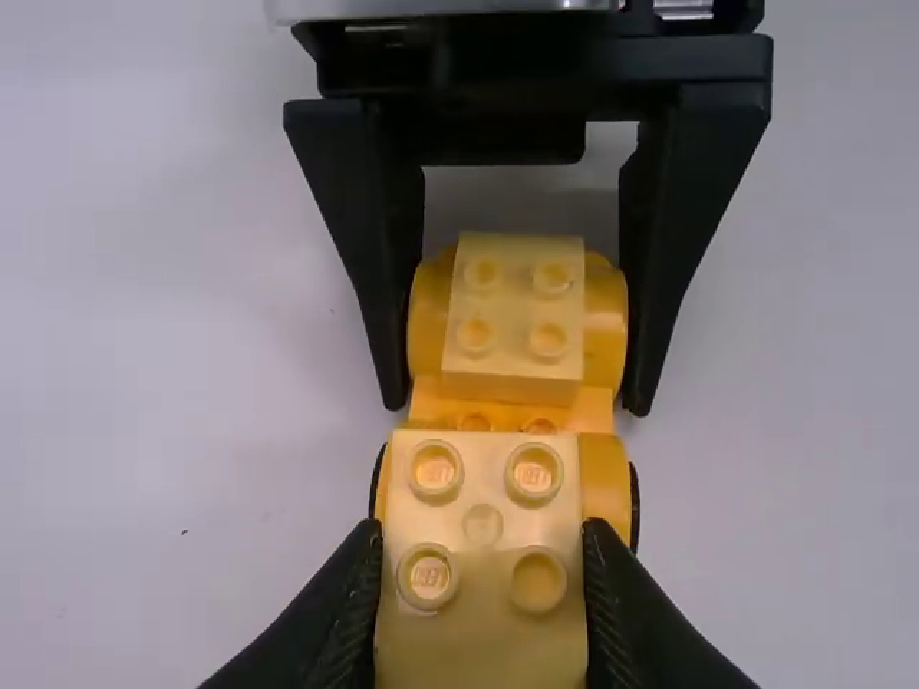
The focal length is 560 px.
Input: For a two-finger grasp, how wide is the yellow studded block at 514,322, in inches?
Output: 1.2
